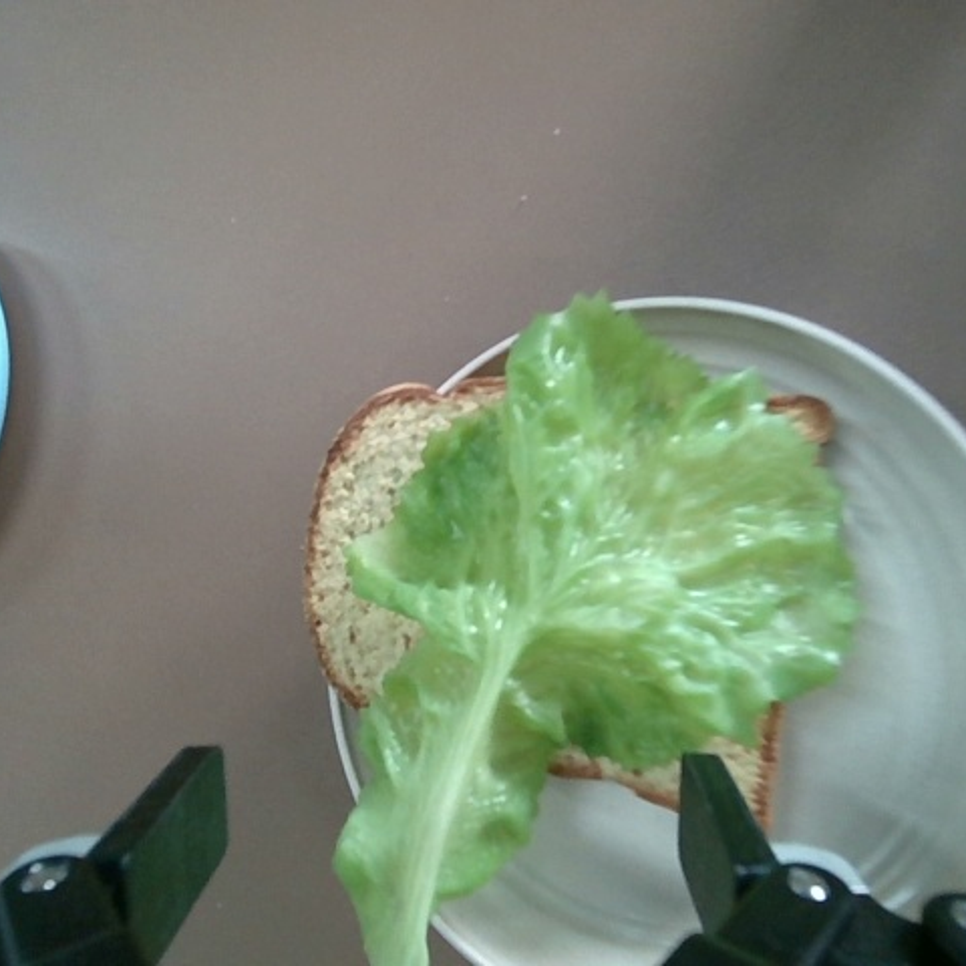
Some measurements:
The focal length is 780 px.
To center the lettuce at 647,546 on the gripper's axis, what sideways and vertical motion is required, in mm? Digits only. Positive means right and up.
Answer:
(+45, +41)
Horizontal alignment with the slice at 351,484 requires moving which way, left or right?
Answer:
left
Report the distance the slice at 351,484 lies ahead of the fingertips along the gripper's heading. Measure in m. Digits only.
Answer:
0.071
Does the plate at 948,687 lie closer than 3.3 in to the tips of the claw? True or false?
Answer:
False.
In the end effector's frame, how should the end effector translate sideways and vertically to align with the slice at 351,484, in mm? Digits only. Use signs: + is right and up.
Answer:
(-35, +53)
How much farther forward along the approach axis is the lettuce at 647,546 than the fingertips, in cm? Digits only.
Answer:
3.5
